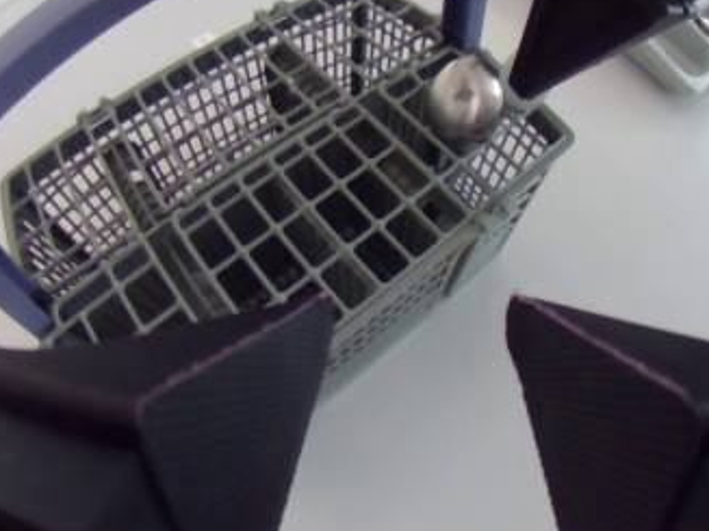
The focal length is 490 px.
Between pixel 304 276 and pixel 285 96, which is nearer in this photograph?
pixel 304 276

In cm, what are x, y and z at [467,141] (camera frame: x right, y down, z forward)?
(4.4, -4.8, 18.3)

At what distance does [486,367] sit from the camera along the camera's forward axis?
27.0 cm

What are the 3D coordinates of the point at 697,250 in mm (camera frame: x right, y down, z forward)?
(245, -2, 294)

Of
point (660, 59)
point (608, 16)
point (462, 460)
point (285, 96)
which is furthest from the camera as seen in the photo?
point (660, 59)

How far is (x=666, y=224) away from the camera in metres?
0.30

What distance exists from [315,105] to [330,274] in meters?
0.07

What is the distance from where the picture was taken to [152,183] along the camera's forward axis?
0.18 m

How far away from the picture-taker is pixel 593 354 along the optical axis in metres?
0.07

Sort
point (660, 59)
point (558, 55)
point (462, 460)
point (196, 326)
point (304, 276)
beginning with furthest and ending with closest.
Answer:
1. point (660, 59)
2. point (462, 460)
3. point (304, 276)
4. point (558, 55)
5. point (196, 326)

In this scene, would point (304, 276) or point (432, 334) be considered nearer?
point (304, 276)

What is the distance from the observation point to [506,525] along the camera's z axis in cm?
23.5

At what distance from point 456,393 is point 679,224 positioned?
20.8 cm

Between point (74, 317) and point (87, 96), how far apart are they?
28.0 centimetres

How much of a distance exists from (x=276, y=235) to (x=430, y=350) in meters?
0.14

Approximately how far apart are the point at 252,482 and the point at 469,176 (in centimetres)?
14.2

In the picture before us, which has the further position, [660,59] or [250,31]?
[660,59]

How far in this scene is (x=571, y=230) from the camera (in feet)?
0.99

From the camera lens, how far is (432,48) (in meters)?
0.20

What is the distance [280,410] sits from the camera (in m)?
0.08

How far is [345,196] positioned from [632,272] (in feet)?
0.72

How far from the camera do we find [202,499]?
0.189 feet

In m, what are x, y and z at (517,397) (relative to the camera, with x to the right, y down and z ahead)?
(0.089, 0.078, 0.263)
